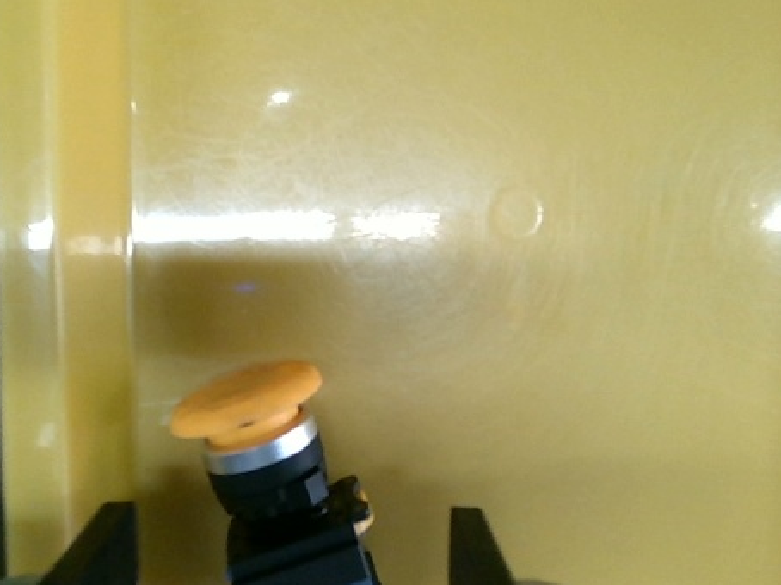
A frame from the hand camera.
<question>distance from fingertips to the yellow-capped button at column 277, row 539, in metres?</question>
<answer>0.005 metres</answer>
